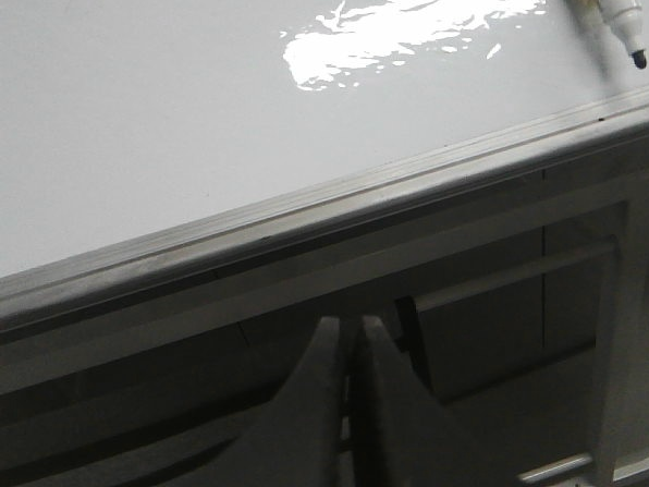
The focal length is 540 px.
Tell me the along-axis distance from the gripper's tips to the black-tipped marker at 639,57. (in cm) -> 15.6 centimetres.
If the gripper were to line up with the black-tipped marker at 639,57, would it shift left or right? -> Right.
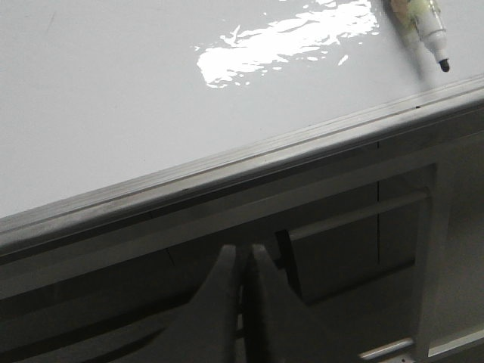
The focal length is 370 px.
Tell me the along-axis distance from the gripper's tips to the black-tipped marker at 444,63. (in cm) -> 15.5 centimetres.
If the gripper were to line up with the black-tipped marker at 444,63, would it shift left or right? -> Right.
